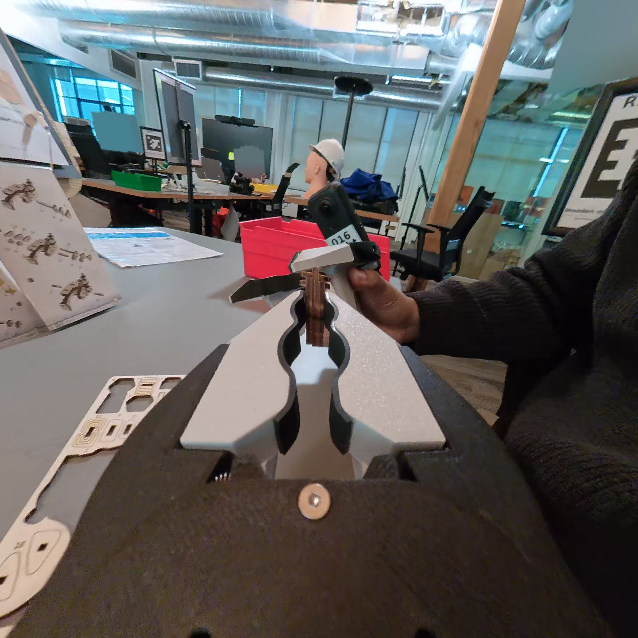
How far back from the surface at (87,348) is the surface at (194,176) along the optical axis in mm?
Roughly 2879 millimeters.
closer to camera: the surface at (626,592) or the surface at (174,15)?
The surface at (626,592).
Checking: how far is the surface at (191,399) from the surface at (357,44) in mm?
Roughly 5502 millimeters.
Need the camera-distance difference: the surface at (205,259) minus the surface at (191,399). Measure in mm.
Roughly 530 millimeters.
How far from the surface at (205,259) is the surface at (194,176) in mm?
Roughly 3211 millimeters.
